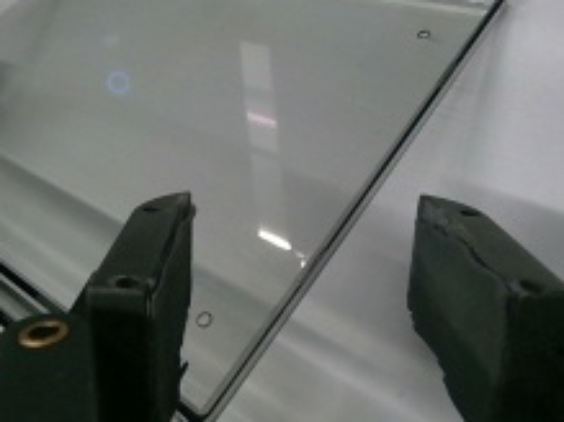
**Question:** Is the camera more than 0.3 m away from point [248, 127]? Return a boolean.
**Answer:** false

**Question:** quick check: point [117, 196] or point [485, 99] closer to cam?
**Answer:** point [485, 99]

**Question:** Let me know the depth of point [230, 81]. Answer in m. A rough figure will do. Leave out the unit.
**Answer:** 0.17

